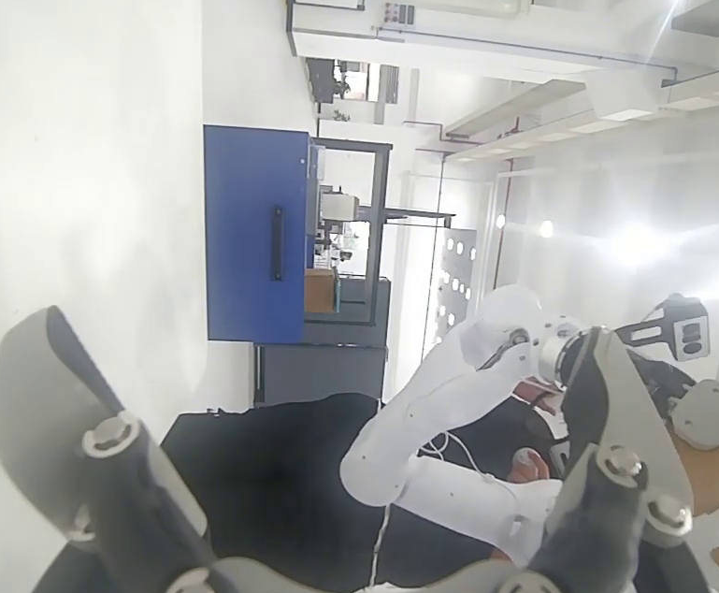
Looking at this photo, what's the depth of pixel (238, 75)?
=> 12.4ft
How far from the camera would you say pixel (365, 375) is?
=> 15.5ft
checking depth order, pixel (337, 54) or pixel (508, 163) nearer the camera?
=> pixel (337, 54)
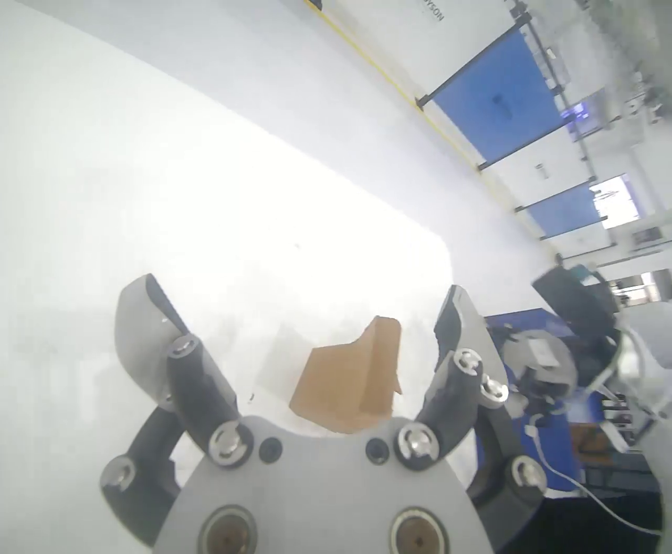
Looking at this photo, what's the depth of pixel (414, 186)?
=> 7.4ft
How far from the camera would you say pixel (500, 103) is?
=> 8.6ft
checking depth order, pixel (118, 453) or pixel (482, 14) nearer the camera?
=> pixel (118, 453)
